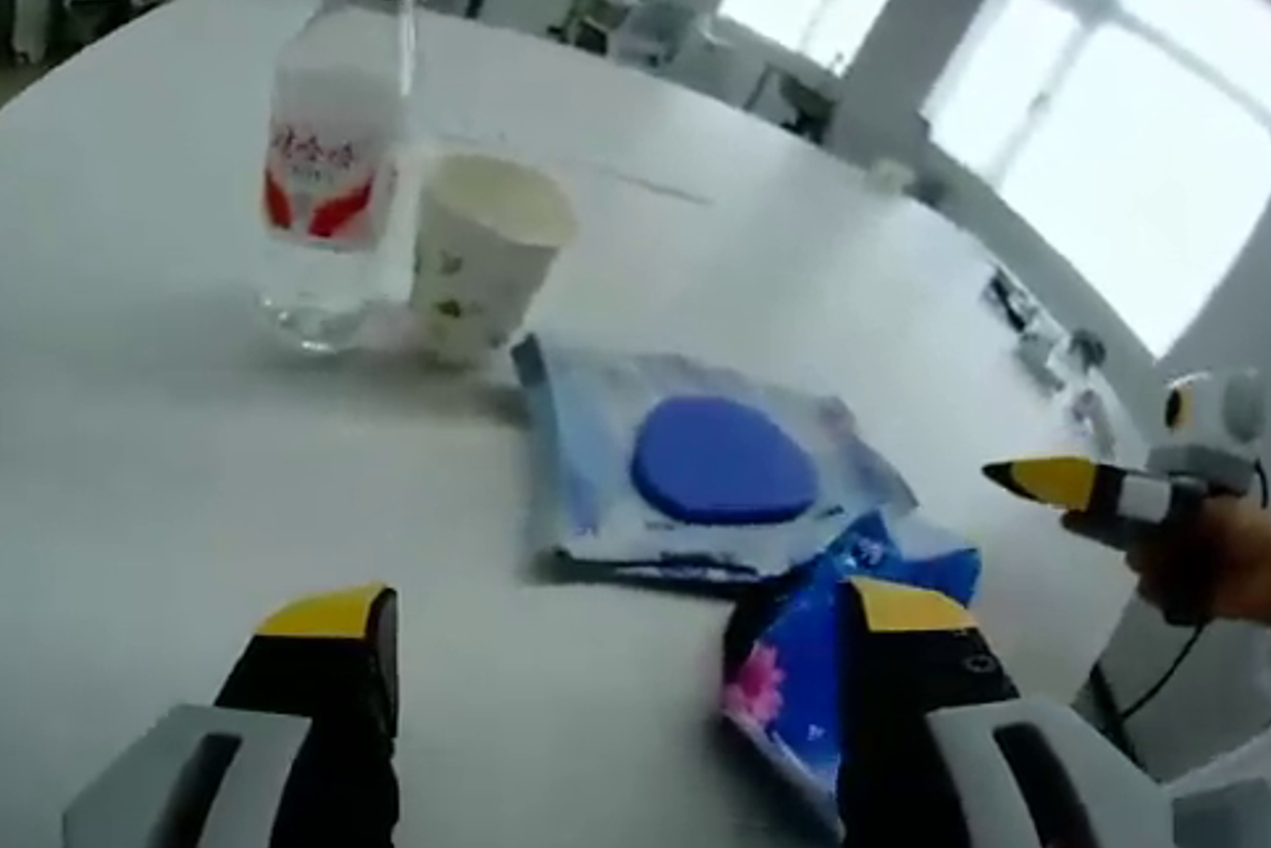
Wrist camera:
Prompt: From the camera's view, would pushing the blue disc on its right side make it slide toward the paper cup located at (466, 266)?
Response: yes

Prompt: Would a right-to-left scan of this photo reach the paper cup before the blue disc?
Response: no

